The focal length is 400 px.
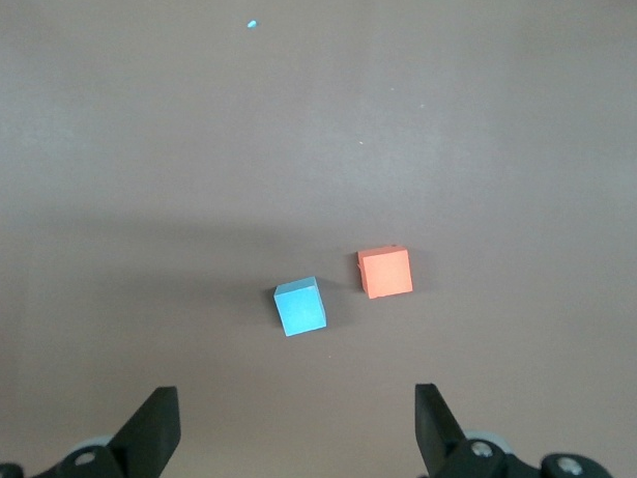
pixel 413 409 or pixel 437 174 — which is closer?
pixel 437 174

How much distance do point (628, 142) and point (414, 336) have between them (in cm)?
43.0

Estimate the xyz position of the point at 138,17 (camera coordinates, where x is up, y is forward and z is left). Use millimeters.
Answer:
(305, 553, 248)

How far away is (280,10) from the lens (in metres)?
0.555

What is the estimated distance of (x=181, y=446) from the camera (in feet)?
2.088

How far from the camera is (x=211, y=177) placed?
583 mm

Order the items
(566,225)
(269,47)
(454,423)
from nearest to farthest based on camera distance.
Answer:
(454,423) → (269,47) → (566,225)

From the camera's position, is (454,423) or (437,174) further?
(437,174)

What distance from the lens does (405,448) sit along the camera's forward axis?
0.644 meters

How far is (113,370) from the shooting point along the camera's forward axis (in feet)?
2.026

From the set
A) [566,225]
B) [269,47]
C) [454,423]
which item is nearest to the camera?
[454,423]

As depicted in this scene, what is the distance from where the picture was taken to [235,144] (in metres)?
0.578

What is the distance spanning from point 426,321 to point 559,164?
30.9cm

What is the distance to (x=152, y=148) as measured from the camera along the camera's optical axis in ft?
1.891

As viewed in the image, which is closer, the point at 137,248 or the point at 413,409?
the point at 137,248

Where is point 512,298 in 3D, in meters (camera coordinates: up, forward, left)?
(-0.092, 0.614, -0.301)

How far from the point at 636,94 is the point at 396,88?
0.354 m

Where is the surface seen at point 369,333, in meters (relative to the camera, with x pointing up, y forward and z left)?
(-0.146, 0.618, -0.079)

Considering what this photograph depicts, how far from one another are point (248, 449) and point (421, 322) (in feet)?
1.129

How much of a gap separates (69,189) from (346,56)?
0.440m

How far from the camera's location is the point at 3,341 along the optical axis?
0.609 metres

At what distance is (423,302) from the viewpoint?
61.3 centimetres

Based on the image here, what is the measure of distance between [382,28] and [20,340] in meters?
0.707
